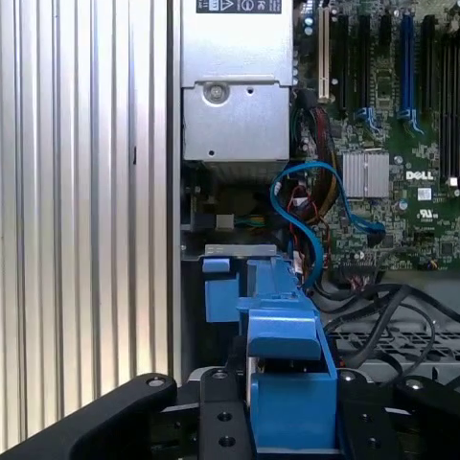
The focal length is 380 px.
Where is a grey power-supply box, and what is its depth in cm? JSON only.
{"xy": [233, 97], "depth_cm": 22.3}
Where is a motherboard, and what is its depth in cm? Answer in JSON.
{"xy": [435, 143], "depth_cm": 36.4}
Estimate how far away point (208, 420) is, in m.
0.093
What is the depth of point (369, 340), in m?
0.195
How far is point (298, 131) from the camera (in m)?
0.337
